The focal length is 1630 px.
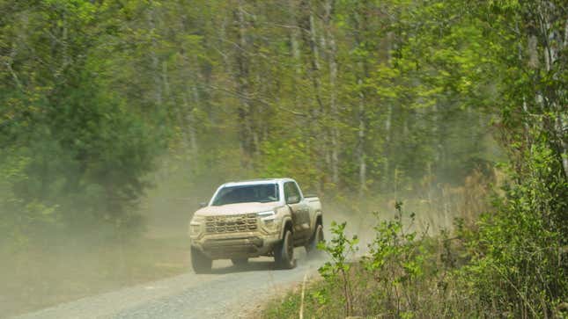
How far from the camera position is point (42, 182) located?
3894 cm

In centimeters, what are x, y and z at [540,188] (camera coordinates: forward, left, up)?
(1900, -299, -34)

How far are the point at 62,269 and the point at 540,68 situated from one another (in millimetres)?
22843

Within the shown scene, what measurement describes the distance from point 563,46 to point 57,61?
68.5 ft

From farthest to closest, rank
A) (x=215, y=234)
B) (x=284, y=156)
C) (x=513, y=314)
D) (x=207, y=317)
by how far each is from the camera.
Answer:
(x=284, y=156)
(x=215, y=234)
(x=207, y=317)
(x=513, y=314)

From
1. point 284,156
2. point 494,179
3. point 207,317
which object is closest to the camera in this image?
point 207,317

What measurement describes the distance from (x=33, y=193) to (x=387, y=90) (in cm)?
2374

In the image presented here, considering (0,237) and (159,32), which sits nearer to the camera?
(0,237)

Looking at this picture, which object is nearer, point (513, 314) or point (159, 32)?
point (513, 314)

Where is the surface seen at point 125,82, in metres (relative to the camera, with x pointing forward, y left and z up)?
(59.12, 5.76, 2.82)

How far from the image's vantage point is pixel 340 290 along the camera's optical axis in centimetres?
2417

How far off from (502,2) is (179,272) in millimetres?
23447

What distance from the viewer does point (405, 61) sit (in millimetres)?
55594

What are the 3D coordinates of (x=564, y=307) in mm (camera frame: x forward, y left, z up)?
(18750, -3229, -1706)

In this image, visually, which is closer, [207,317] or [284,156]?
[207,317]

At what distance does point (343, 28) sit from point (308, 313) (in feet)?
183

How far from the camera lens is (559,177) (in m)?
19.3

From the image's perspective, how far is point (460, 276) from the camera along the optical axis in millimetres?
20891

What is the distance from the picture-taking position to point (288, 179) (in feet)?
123

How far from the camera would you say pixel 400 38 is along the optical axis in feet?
94.9

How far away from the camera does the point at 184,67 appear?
75875mm

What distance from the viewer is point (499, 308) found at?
20.0 meters

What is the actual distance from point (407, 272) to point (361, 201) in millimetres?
49208
